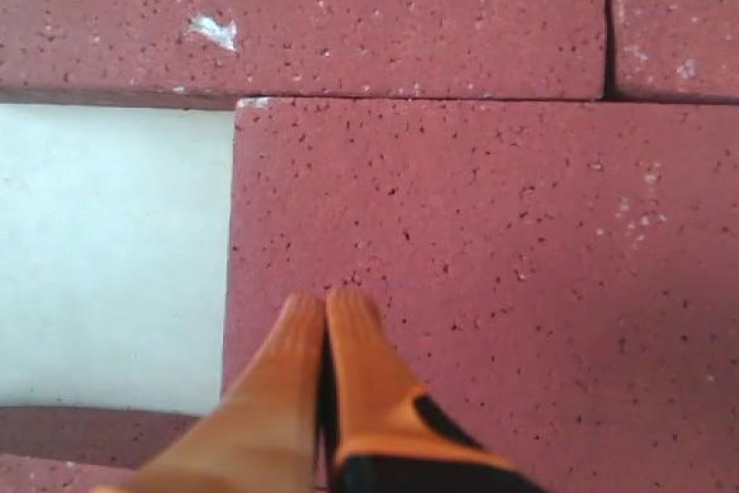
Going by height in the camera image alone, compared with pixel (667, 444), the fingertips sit higher.
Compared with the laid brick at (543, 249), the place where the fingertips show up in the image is lower.
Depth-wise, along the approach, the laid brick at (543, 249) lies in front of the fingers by 0.063 m.
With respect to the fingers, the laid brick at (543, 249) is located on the right.
